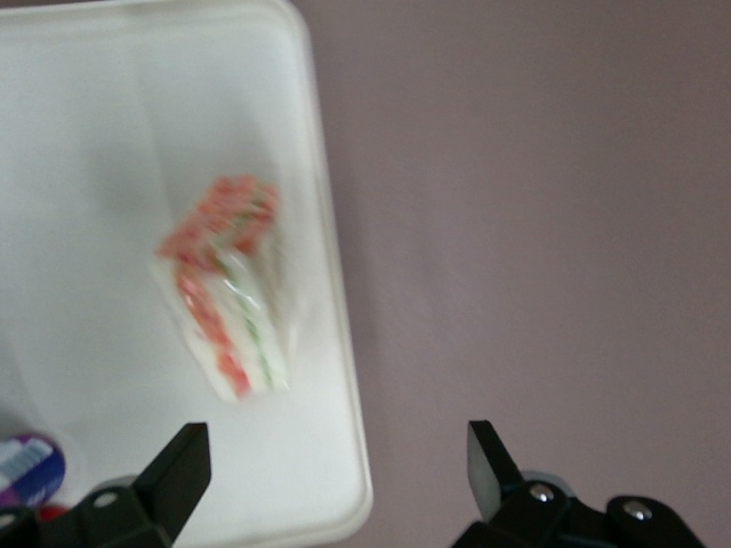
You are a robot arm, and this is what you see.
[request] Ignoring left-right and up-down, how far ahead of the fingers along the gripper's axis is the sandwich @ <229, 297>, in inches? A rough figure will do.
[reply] About 4 inches
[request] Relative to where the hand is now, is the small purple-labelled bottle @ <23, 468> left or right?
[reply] Left
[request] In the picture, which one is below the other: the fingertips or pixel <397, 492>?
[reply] Pixel <397, 492>
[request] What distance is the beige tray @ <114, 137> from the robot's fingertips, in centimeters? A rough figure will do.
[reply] About 25 centimeters
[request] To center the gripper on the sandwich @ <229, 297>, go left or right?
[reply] Left
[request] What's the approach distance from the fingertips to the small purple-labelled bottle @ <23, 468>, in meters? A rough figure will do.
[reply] About 0.11 meters
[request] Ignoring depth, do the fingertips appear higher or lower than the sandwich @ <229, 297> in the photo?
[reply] Lower
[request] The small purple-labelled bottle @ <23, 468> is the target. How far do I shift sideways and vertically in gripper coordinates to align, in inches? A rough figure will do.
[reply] 8 inches to the left, then 3 inches down
